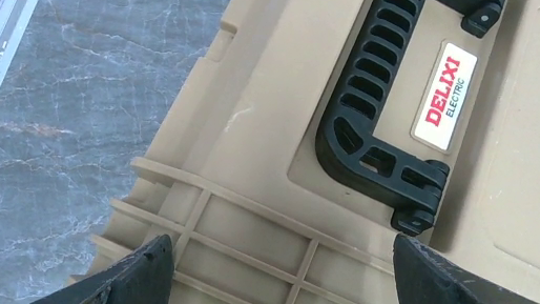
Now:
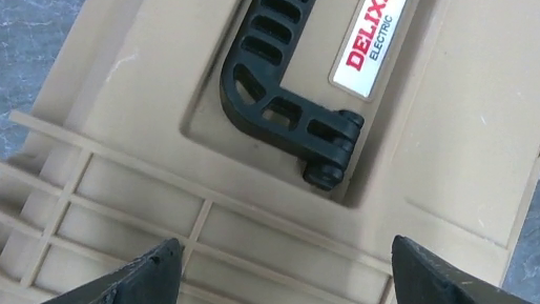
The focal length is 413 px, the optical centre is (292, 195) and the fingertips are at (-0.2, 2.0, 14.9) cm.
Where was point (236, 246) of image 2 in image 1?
[338, 285]
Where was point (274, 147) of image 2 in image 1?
[363, 195]
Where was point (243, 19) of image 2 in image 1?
[337, 80]
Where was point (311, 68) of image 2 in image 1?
[395, 123]
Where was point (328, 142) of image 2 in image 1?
[420, 189]
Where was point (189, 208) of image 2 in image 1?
[297, 248]
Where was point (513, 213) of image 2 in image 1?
out of view
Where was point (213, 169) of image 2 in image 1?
[318, 212]
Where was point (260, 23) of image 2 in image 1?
[355, 83]
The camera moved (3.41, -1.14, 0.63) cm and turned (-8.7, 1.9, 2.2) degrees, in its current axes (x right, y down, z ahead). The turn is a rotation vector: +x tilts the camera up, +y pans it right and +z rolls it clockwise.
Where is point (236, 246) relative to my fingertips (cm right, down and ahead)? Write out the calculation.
Match in image 1: (338, 285)
Lens distortion: small
Corrected for the turn = (338, 285) rotated by (8.7, -1.9, -2.2) degrees = (326, 219)
Disparity in x = 326 − 236 = 90 px
Pixels from centre = 326 − 292 = 34 px
Depth = (focal length × move right − pixels from centre × move ahead) / disparity = (413 × 3.41 − 34 × 0.63) / 90 = (1408.33 − 21.42) / 90 = 1386.91 / 90 = 15.4 cm
Right of the camera = (x − centre x) × depth / focal length = (236 − 292) × 15.4 / 413 = -2.1 cm
Down from the camera = (y − centre y) × depth / focal length = (246 − 195) × 15.4 / 413 = 1.9 cm
From the fingertips = (right, down, depth) − fingertips = (-2.1, 1.9, 15.4) − (-0.2, 2.0, 14.9) = (-1.9, -0.1, 0.5) cm
Is that point where the fingertips would close? yes
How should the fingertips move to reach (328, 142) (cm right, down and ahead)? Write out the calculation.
Match in image 1: (420, 189)
Lens distortion: small
Corrected for the turn = (420, 189) rotated by (8.7, -1.9, -2.2) degrees = (405, 121)
Disparity in x = 405 − 328 = 77 px
Pixels from centre = 405 − 292 = 113 px
Depth = (focal length × move right − pixels from centre × move ahead) / disparity = (413 × 3.41 − 113 × 0.63) / 77 = (1408.33 − 71.19) / 77 = 1337.14 / 77 = 17.4 cm
Right of the camera = (x − centre x) × depth / focal length = (328 − 292) × 17.4 / 413 = 1.5 cm
Down from the camera = (y − centre y) × depth / focal length = (142 − 195) × 17.4 / 413 = -2.2 cm
From the fingertips = (right, down, depth) − fingertips = (1.5, -2.2, 17.4) − (-0.2, 2.0, 14.9) = (1.7, -4.2, 2.5) cm
Is that point where the fingertips would close? no
